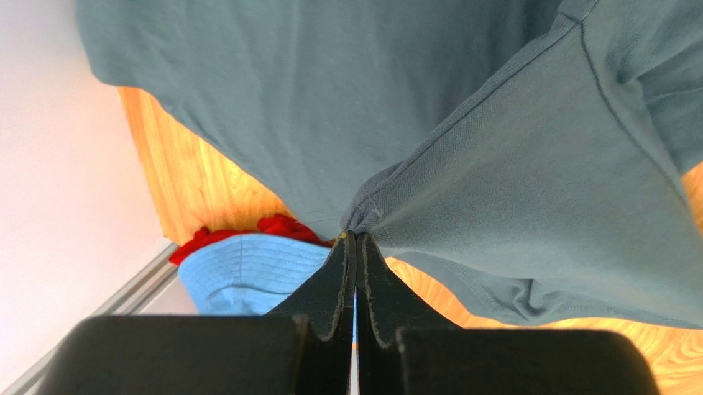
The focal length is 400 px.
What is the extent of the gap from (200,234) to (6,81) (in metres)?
0.239

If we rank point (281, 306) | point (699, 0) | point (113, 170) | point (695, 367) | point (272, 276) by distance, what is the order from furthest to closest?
point (113, 170) > point (272, 276) > point (695, 367) > point (699, 0) > point (281, 306)

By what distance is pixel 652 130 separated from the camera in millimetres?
192

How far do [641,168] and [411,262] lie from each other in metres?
0.188

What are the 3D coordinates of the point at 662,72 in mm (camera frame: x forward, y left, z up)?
(179, -143, 57)

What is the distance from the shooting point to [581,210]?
209mm

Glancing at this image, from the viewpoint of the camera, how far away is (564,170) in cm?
20.1

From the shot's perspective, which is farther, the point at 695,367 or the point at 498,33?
the point at 695,367

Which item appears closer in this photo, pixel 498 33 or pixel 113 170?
pixel 498 33

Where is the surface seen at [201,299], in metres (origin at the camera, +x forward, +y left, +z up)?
(0.441, 0.163, -0.111)

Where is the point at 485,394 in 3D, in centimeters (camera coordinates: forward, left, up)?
(2.9, -1.0, -1.4)

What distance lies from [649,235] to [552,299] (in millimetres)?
93

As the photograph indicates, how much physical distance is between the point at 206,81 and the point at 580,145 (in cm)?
28.3

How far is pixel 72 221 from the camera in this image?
1.434 feet

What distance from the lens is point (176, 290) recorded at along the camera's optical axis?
0.601 meters

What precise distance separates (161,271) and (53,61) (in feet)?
1.097

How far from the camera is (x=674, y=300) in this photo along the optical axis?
0.747ft

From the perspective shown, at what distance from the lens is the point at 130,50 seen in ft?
1.162

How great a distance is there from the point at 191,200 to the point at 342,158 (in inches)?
9.76

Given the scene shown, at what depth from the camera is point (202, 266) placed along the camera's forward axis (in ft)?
1.415

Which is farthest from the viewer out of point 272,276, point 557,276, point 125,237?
point 125,237

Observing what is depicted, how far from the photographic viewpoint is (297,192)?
364mm
